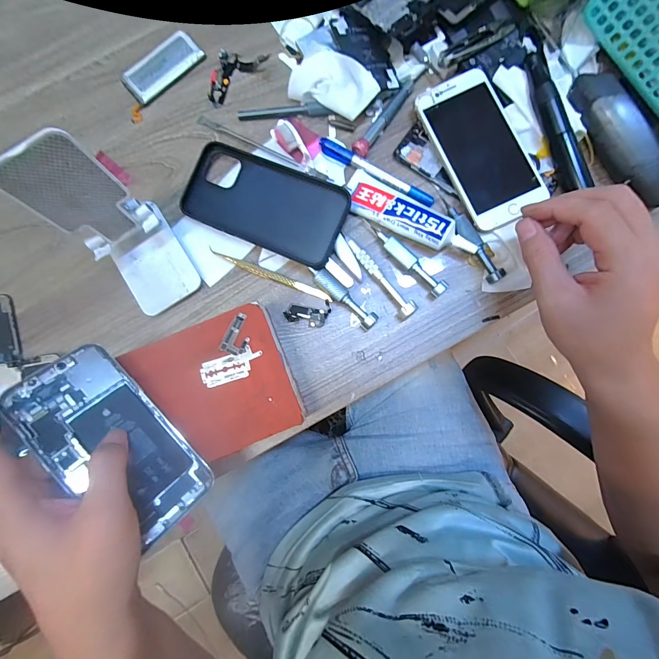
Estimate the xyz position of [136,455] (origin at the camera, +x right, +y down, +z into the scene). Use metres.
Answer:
(-0.152, 0.100, 0.255)

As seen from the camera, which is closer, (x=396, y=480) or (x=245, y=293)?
(x=245, y=293)

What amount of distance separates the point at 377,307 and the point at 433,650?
25.8 centimetres

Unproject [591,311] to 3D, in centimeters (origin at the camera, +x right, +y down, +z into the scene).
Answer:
(18.3, -1.3, 22.7)

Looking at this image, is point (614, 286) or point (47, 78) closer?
point (614, 286)

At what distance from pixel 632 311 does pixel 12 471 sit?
1.404ft

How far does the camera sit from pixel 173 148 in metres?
0.35

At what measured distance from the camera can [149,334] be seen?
0.33 metres

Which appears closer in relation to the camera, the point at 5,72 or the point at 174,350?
the point at 174,350

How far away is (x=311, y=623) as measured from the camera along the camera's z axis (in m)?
0.29

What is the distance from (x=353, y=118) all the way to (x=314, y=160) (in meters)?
0.06

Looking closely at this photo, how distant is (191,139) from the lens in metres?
0.35

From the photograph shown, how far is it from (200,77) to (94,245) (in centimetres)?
21.6

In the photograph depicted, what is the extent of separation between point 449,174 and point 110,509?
15.41 inches

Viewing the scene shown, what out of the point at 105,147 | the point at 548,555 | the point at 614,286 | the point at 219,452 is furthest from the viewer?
the point at 105,147

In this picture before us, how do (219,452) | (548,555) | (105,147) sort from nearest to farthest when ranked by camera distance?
(219,452)
(548,555)
(105,147)

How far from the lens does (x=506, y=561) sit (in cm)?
29.4

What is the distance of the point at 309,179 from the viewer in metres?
0.32

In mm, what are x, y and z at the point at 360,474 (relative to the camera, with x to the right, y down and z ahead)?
(41, 194, 436)

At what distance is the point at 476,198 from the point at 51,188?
0.36 meters

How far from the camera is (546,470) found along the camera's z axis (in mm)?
967

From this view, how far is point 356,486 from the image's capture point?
0.40 metres

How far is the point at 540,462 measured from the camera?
0.97 meters
